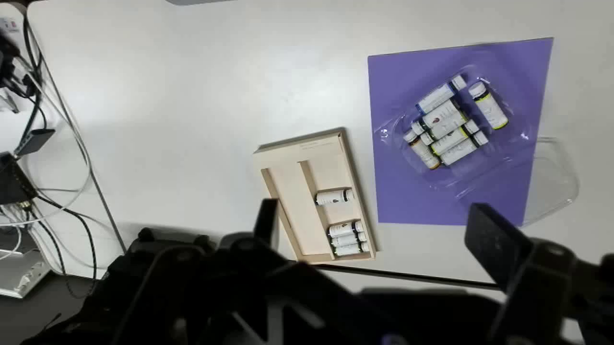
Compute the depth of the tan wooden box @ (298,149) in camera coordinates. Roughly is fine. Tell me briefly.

66 cm or so.

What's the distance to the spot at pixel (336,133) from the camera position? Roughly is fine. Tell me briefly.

I'd say 64 cm.

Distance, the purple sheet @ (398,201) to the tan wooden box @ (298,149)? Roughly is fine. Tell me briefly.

22 cm or so.

